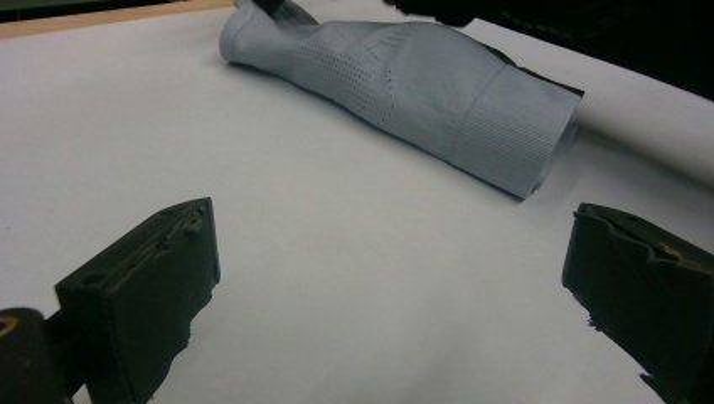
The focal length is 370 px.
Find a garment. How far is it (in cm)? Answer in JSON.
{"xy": [415, 78], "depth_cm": 25.4}
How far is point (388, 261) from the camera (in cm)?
18.4
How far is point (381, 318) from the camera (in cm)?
16.0
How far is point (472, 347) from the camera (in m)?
0.155
